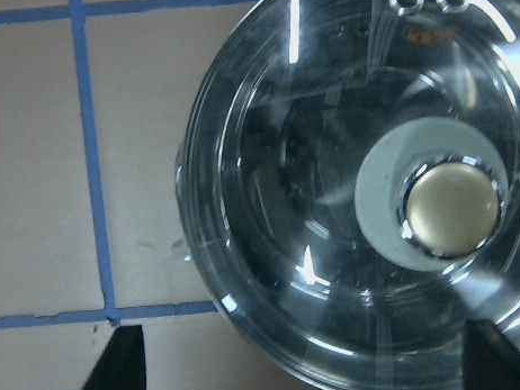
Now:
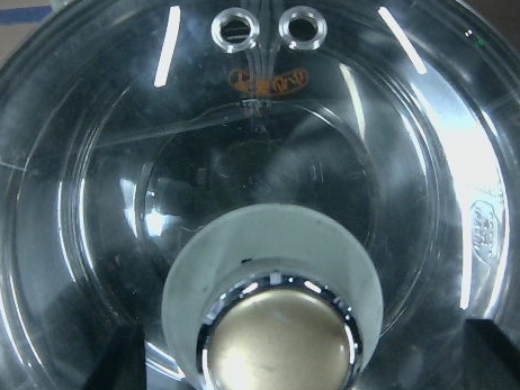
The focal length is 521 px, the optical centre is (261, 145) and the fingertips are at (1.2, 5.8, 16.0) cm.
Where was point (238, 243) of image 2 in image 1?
[409, 144]
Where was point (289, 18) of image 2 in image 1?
out of view
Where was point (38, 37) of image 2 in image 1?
[265, 3]
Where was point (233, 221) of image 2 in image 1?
[404, 131]
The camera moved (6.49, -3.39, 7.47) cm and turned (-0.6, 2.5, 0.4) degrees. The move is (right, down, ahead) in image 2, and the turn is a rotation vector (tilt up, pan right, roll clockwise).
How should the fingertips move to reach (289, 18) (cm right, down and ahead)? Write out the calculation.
In image 1: out of view, so can't triangulate
Depth ≈ 20.6 cm
Right of the camera = (x - centre x) × depth / focal length = (289 - 261) × 20.6 / 521 = 1.1 cm
Down from the camera = (y - centre y) × depth / focal length = (18 - 145) × 20.6 / 521 = -5.0 cm
Offset = (right, down, depth) - fingertips = (1.1, -5.0, 20.6) - (1.2, 5.8, 16.0) = (-0.1, -10.8, 4.6) cm
Between the fingers? no
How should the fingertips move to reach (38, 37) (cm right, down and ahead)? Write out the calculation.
In image 1: (265, 3)
Lens distortion: small
Without the rotation = (265, 3) rotated by (0.6, -2.5, -0.4) degrees = (241, -3)
Shift in x = 241 - 38 = 203 px
Pixels from centre = 241 - 261 = -20 px
Depth = (focal length × move right - pixels from centre × move ahead) / shift = (521 × 6.49 - (-20) × 7.47) / 203 = (3381.29 - (-149.4)) / 203 = 3530.69 / 203 = 17.4 cm
Right of the camera = (x - centre x) × depth / focal length = (38 - 261) × 17.4 / 521 = -7.4 cm
Down from the camera = (y - centre y) × depth / focal length = (37 - 145) × 17.4 / 521 = -3.6 cm
Offset = (right, down, depth) - fingertips = (-7.4, -3.6, 17.4) - (1.2, 5.8, 16.0) = (-8.6, -9.4, 1.4) cm
Between the fingers? no
